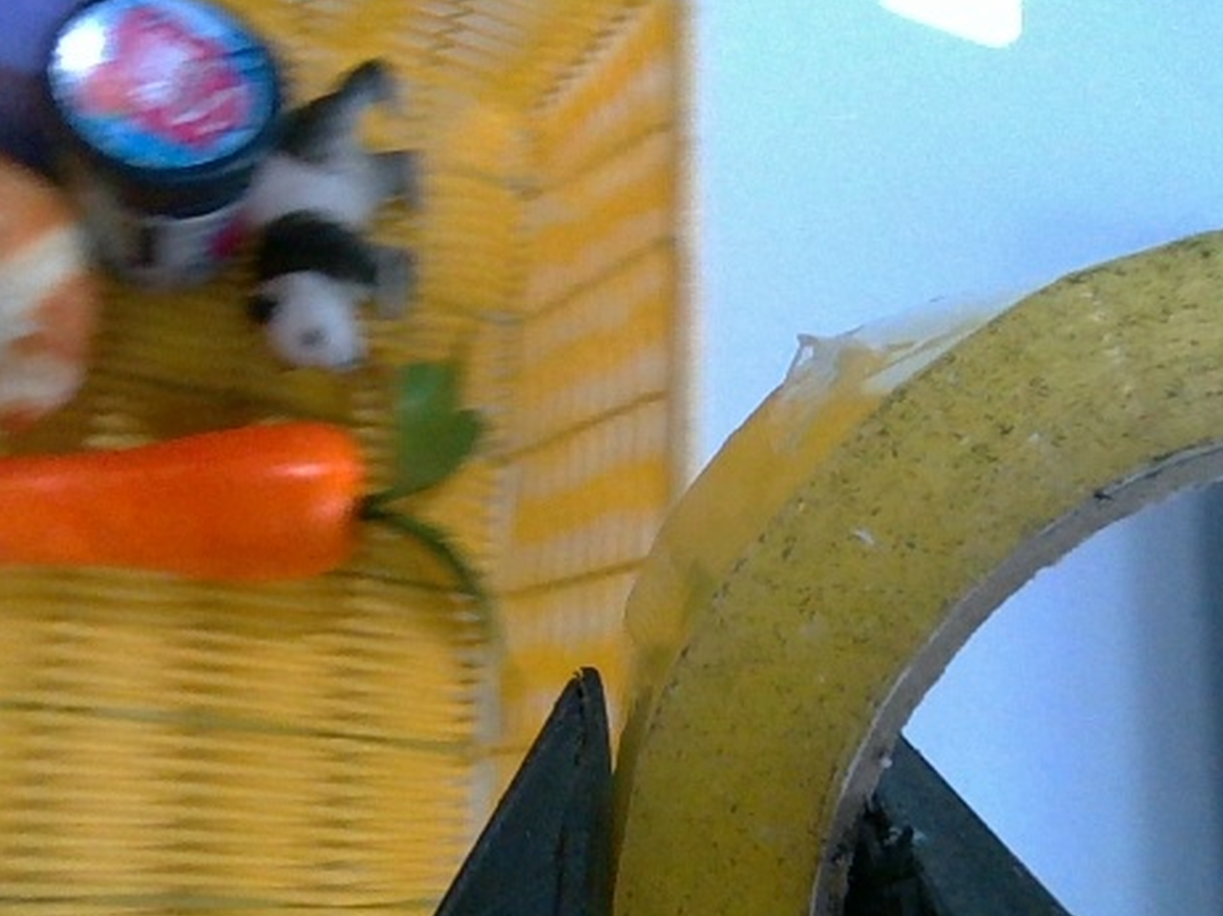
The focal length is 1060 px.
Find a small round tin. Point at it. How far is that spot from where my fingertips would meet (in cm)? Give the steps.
Where the fingertips would meet: at (697, 711), depth ≈ 10.2 cm
Small round tin: at (162, 83), depth ≈ 22.0 cm
Forward = object depth − fingertip depth = 22.0 − 10.2 = 11.8 cm
Right of the fingertips ≈ -10.2 cm
Down from the fingertips ≈ -10.6 cm
Total distance = √(forward² + right² + down²) = √(11.8² + (-10.2)² + (-10.6)²) = 18.9 cm
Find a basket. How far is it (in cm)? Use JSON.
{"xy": [109, 832], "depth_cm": 25.9}
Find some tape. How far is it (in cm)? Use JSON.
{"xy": [919, 472], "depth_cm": 7.4}
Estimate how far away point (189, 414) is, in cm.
28.4
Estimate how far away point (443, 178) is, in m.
0.33
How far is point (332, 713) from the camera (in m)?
0.28
